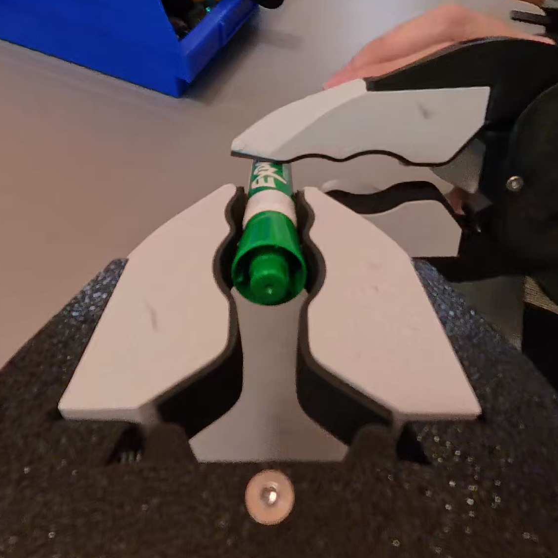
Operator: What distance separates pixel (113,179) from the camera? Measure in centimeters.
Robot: 29.4 centimeters.
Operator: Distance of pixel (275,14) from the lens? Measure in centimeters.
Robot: 40.9 centimeters.
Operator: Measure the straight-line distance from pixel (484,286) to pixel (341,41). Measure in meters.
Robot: 0.293 meters.
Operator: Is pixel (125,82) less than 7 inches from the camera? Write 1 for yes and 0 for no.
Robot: 0
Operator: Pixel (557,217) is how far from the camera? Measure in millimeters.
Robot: 148 millimeters.
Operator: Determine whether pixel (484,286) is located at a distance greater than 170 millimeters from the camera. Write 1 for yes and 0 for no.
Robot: 1
